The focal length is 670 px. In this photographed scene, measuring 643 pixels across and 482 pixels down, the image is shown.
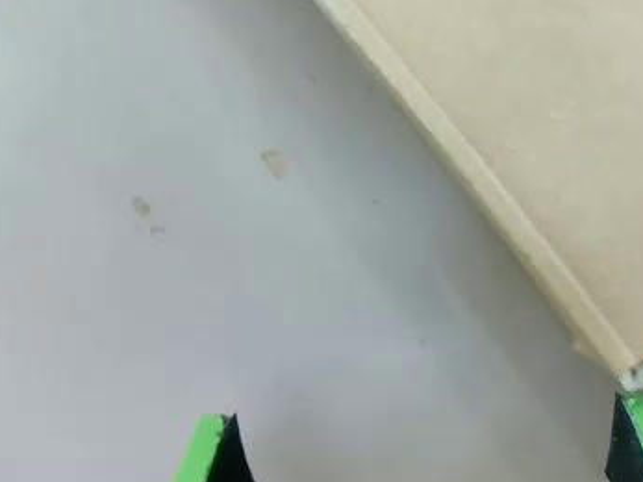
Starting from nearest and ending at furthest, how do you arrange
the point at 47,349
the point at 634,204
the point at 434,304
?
the point at 634,204 < the point at 434,304 < the point at 47,349

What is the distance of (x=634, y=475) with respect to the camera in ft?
0.373

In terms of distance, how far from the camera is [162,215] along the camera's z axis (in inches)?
10.62

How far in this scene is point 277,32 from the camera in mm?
265

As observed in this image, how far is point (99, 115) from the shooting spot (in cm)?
28.3

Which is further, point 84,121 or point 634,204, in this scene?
point 84,121

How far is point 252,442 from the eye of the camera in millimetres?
252

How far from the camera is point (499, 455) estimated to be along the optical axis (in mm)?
228

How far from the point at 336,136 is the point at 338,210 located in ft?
0.093

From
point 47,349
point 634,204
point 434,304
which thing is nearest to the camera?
point 634,204

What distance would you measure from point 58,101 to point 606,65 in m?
0.245

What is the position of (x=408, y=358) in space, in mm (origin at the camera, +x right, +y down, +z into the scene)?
(31, 43, 239)

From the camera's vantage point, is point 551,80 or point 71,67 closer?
point 551,80

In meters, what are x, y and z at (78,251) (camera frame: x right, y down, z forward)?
(-0.105, 0.005, 0.279)

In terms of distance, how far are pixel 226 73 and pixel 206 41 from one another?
1.8 cm

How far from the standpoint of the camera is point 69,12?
0.967 ft

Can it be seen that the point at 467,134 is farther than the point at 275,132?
No

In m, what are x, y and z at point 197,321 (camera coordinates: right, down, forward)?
(-0.049, 0.032, 0.262)

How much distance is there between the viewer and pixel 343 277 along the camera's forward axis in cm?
24.8

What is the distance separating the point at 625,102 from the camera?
0.416 ft

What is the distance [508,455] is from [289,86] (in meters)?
0.163

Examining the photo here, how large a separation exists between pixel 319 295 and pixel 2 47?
0.676ft
